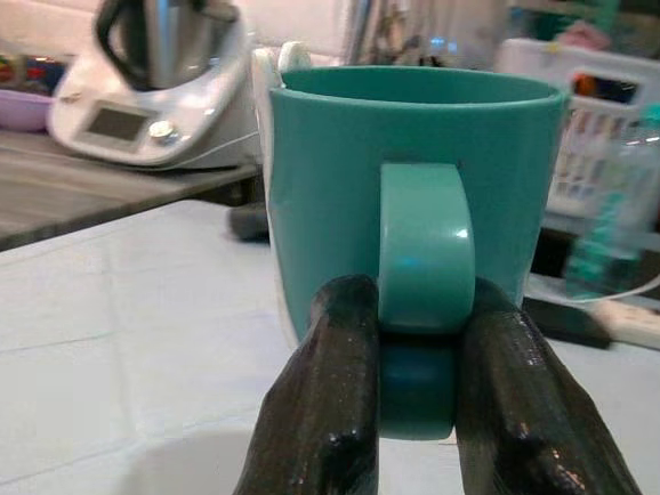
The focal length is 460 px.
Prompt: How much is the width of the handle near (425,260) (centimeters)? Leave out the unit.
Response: 1.5

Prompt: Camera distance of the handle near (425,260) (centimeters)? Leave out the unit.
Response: 7.5

